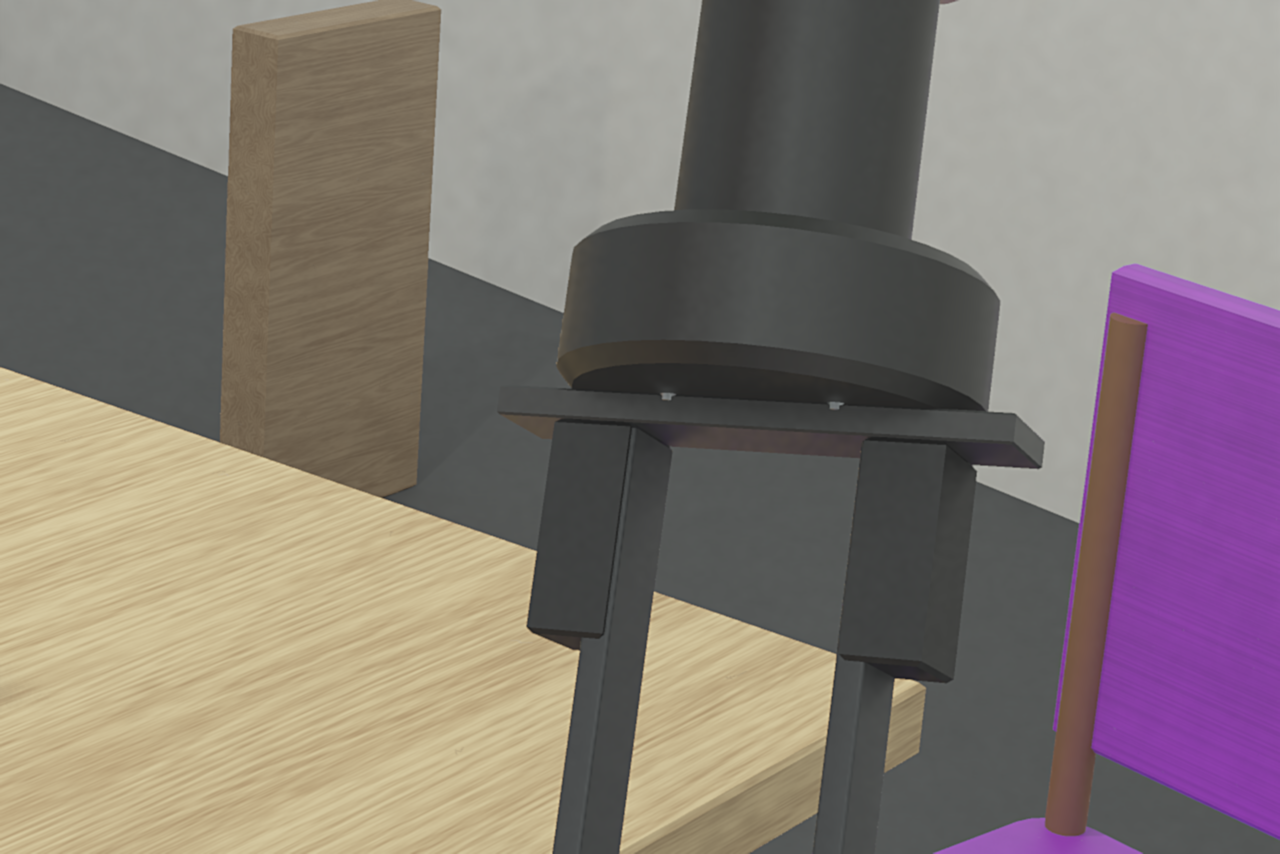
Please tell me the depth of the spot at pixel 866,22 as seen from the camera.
1.9 ft

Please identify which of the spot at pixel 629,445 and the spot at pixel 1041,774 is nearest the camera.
The spot at pixel 629,445

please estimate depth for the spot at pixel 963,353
1.9 ft

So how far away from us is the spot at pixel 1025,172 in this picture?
12.9 ft

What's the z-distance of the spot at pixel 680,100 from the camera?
14.4 ft

